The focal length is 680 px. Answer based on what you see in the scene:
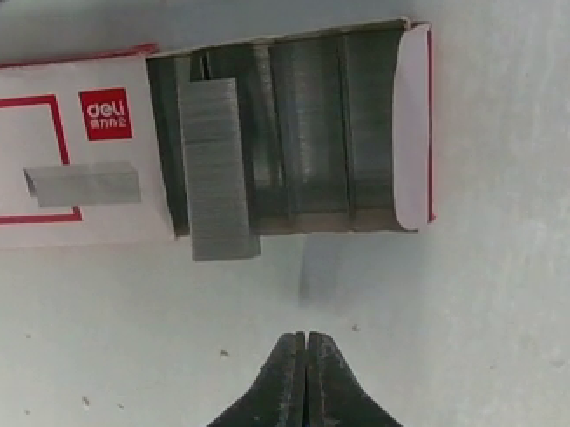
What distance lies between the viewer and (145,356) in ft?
0.557

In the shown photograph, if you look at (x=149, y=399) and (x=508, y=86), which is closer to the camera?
(x=508, y=86)

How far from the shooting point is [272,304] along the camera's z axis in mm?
158

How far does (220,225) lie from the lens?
0.461 ft

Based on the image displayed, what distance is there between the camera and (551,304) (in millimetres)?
144

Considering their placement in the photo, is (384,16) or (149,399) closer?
(384,16)

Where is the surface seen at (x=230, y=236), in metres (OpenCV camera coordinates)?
(-0.011, 0.005, 0.140)

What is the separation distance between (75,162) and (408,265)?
0.074 meters

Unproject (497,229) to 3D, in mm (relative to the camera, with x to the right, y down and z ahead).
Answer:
(45, 3, 141)

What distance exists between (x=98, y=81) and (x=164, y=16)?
0.74 inches

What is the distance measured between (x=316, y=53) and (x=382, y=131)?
2.0 centimetres

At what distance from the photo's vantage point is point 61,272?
0.167 metres

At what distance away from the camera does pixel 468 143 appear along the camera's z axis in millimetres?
138

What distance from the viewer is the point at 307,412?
98mm

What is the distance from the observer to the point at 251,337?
162 millimetres

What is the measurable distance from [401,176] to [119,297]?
7.5 cm

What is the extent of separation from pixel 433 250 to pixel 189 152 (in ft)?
0.181

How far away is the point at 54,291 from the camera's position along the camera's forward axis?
0.557ft

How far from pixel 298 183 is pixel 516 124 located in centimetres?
4.5

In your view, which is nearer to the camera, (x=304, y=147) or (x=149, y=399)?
(x=304, y=147)

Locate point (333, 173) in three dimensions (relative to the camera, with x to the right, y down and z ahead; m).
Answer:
(0.010, -0.008, 0.140)
